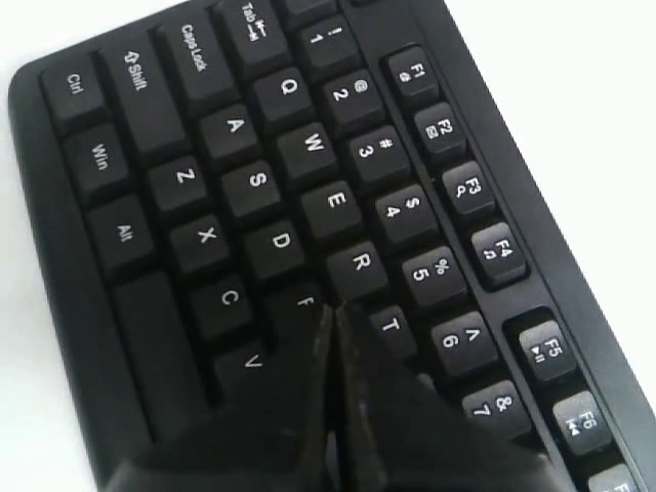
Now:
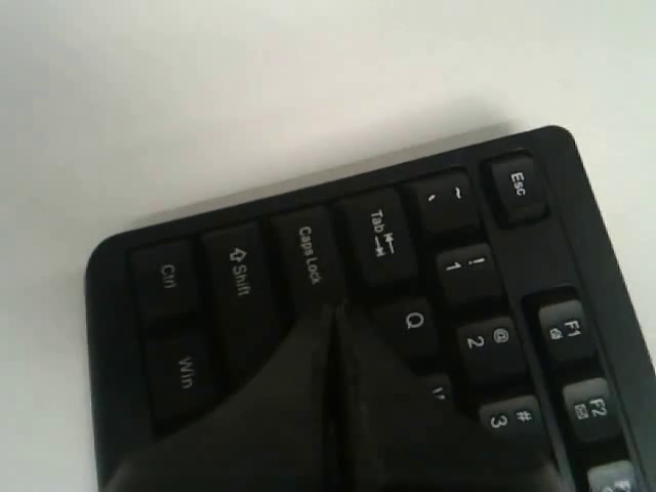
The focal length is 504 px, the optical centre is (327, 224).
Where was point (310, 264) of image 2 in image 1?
[194, 55]
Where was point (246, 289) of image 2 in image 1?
[143, 83]
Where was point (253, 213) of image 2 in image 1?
[143, 26]
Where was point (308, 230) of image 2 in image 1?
[189, 27]
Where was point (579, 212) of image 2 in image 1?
out of view
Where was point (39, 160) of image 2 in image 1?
out of view
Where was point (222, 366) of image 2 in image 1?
[131, 148]
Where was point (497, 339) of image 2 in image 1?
[357, 90]
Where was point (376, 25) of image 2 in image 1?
out of view
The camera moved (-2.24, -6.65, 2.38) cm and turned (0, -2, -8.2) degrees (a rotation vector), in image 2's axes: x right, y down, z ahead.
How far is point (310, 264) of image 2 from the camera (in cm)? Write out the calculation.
Same point in image 1: (194, 55)
Lens distortion: small
Without the rotation = (194, 55) rotated by (0, 2, 8.2) degrees = (238, 40)
Disparity in y = 40 − 264 = -224 px
Pixels from centre = 40 − 224 = -184 px
Depth = (focal length × move down − pixels from centre × move ahead) ÷ disparity = (504 × (-6.65) − (-184) × 2.38) ÷ (-224) = (-3351.6 − (-437.92)) ÷ (-224) = -2913.68 ÷ (-224) = 13.0 cm
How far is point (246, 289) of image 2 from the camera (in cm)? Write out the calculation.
Same point in image 1: (143, 83)
Lens distortion: small
Without the rotation = (143, 83) rotated by (0, 2, 8.2) degrees = (184, 61)
Disparity in y = 61 − 289 = -228 px
Pixels from centre = 61 − 224 = -163 px
Depth = (focal length × move down − pixels from centre × move ahead) ÷ disparity = (504 × (-6.65) − (-163) × 2.38) ÷ (-228) = (-3351.6 − (-387.94)) ÷ (-228) = -2963.66 ÷ (-228) = 13.0 cm
